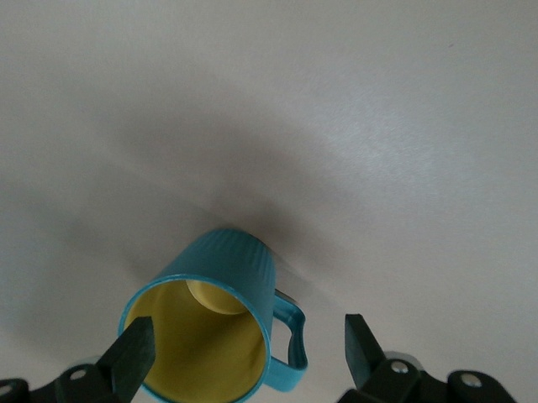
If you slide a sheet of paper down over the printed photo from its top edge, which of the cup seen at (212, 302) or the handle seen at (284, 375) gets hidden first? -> the cup
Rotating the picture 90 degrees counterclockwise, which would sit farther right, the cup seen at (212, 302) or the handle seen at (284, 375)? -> the handle
